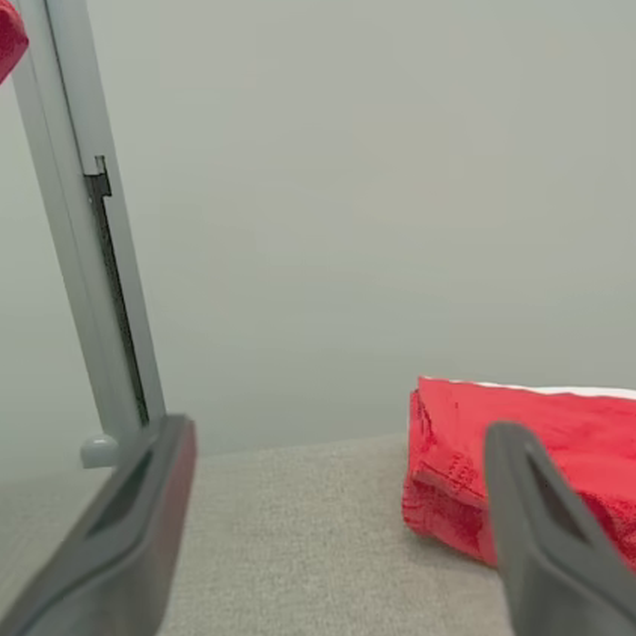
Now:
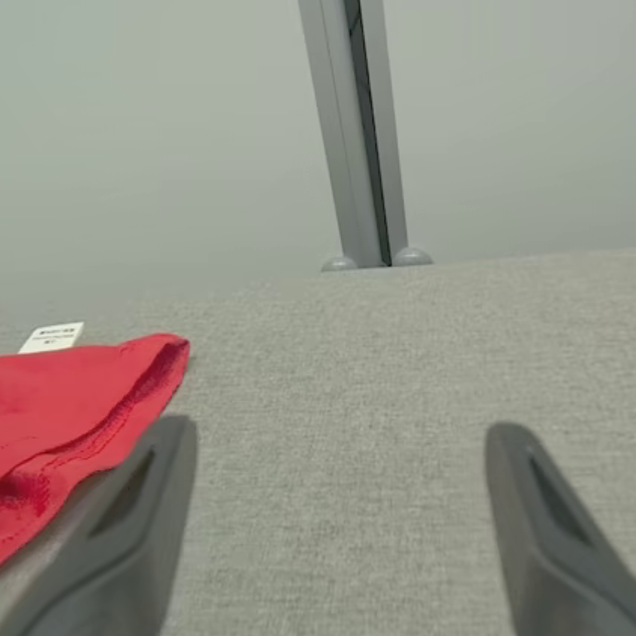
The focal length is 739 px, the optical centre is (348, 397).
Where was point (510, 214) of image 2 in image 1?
[264, 392]
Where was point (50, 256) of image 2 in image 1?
out of view
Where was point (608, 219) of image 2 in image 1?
[353, 393]
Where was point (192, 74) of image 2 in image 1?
out of view
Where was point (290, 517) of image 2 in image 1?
out of view
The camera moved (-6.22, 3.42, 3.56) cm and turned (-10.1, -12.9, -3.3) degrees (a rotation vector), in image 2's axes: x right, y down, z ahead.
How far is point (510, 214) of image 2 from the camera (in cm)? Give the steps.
Match in image 1: (264, 392)
Lens distortion: small
Corrected for the turn = (264, 392) rotated by (10.1, 12.9, 3.3) degrees = (436, 260)
Disparity in x = 436 - 510 = -74 px
Pixels from centre = 436 - 348 = 88 px
Depth = (focal length · move right - pixels from centre · move ahead) / disparity = (739 · (-6.22) - 88 · 3.56) / (-74) = (-4596.58 - 313.28) / (-74) = -4909.86 / (-74) = 66.3 cm
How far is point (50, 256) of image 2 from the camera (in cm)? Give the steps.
Match in image 1: out of view, so can't triangulate
Depth by eye ≈ 74.8 cm
